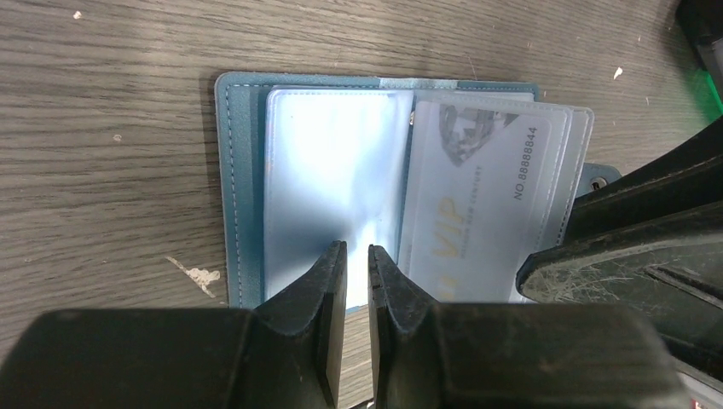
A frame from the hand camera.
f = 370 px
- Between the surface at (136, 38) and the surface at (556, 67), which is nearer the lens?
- The surface at (136, 38)
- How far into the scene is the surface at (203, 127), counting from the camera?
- 11.2 centimetres
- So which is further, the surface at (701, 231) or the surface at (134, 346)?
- The surface at (701, 231)
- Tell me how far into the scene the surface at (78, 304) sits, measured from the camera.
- 10.9 centimetres
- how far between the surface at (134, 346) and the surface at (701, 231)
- 13.2 centimetres
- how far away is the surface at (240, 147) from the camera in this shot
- 12.0 centimetres
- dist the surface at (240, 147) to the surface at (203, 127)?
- 1.3 centimetres
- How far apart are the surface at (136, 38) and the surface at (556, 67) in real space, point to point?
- 20.3 centimetres
